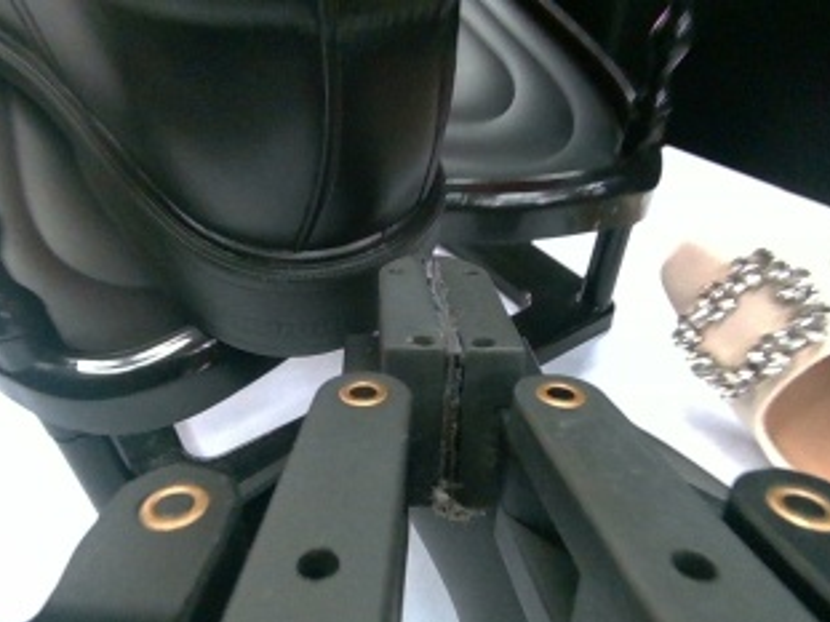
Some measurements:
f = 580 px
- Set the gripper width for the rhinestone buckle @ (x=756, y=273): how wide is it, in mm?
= 53
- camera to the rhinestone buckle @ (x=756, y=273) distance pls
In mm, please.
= 221
